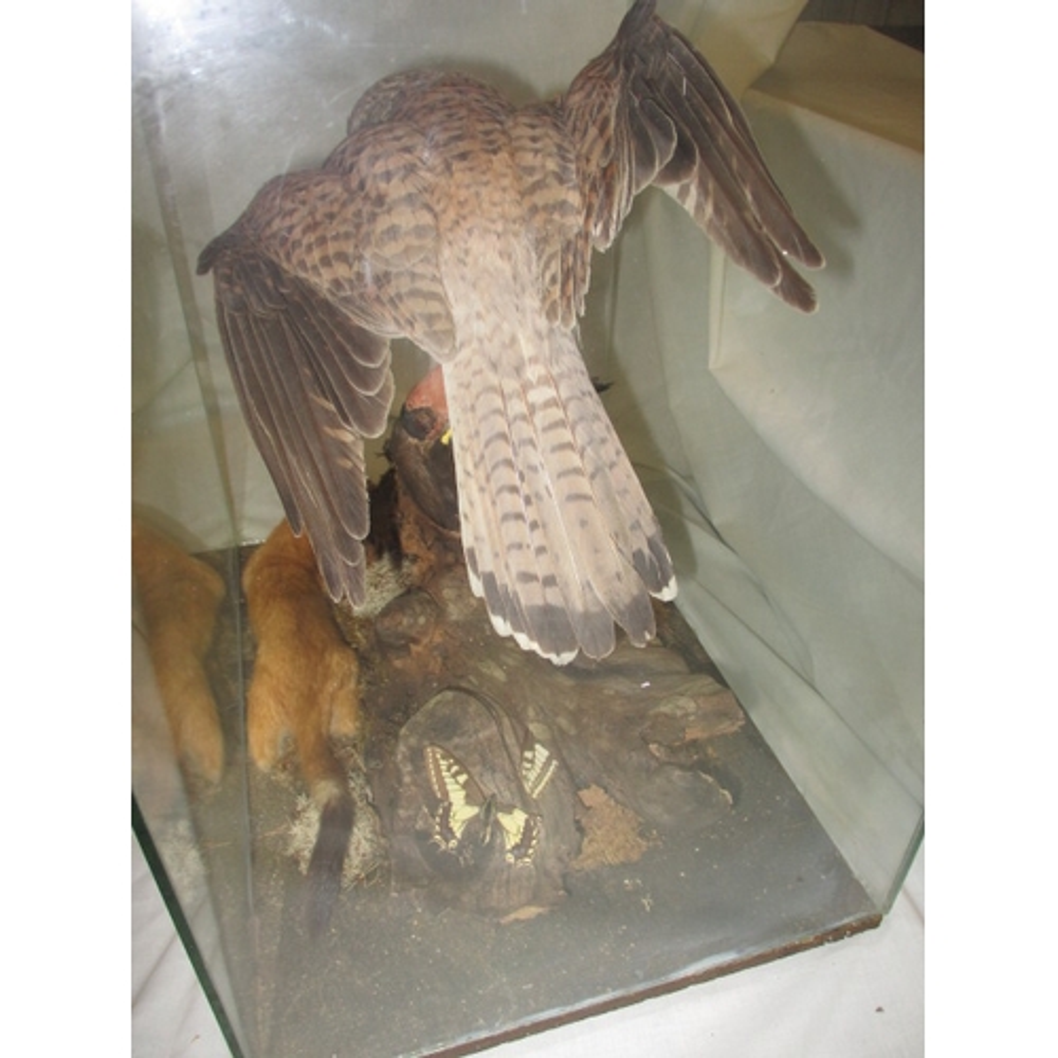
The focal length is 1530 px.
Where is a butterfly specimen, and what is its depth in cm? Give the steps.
Position in the image: (481, 811)
Opposite edges: (426, 773), (536, 845)
Apparent size = √((536 - 426)² + (845 - 773)²) = 131 px
True size ≈ 6.5 cm
Depth = focal length · true size / apparent size = 1530 · 6.5 / 131 = 75.9 cm
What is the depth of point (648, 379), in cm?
79.3
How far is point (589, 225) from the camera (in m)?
0.66
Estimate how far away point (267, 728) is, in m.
0.79
